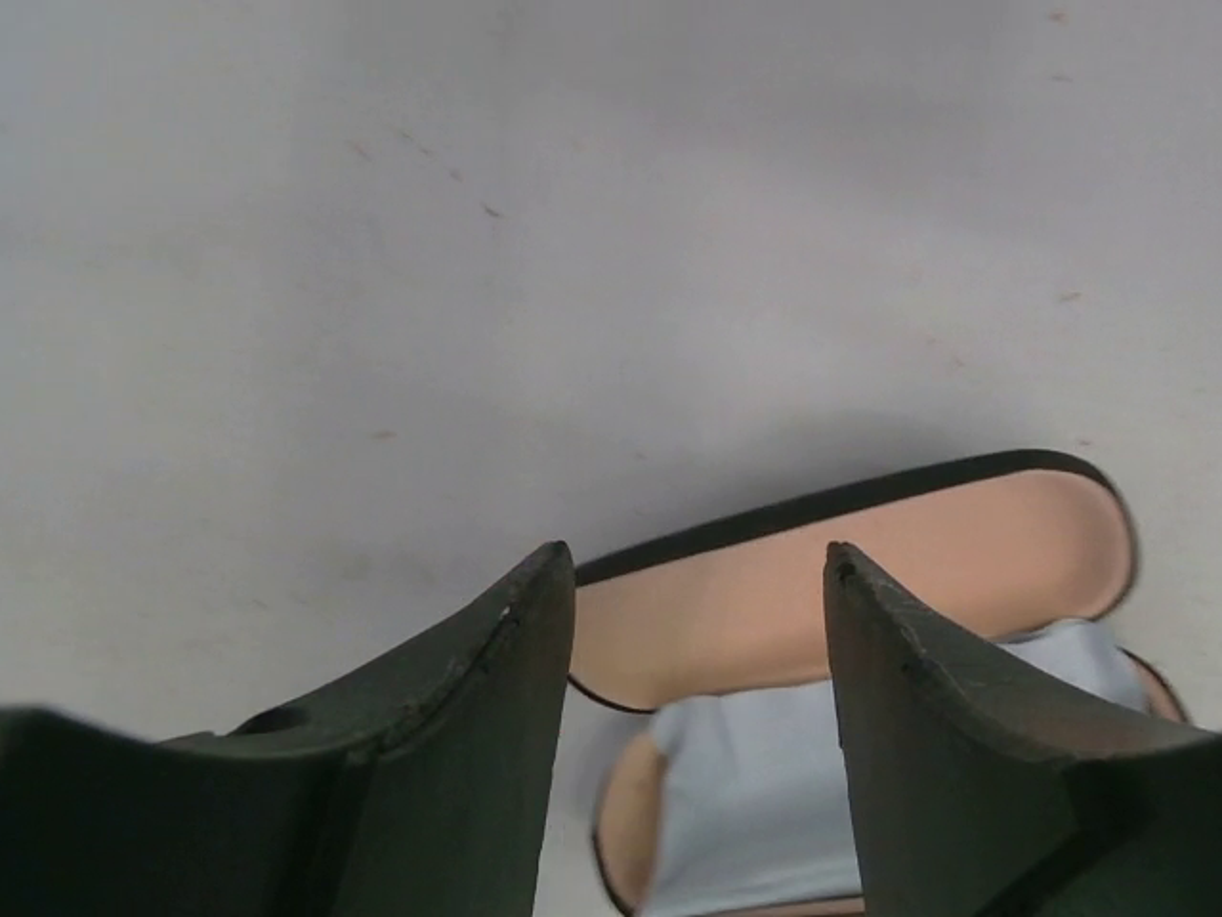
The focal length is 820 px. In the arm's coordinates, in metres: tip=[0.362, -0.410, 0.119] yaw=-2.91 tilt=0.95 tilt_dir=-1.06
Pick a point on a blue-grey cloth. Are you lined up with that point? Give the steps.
Blue-grey cloth: pixel (755, 839)
Spot straight below the gripper: (781, 537)
Offset right in the picture ≈ -0.015 m
Offset up in the picture ≈ -0.085 m
Picture right, in the arm's axes = (cos(yaw), sin(yaw)) = (cos(-2.91), sin(-2.91)) = (-0.973, -0.230)
Picture up, in the arm's axes = (-sin(yaw), cos(yaw)) = (0.230, -0.973)
Move = offset right × picture right + offset up × picture up = -0.015 × (-0.973, -0.230) + (-0.085) × (0.230, -0.973) = (-0.005, 0.086) m
Target = tip + move = (0.362, -0.410) + (-0.005, 0.086) = (0.357, -0.324) m
Length of the move = √((-0.005)² + 0.086²) = 0.086 m
Lined up (within 0.02 m)? 0.086 ≥ 0.02, so no
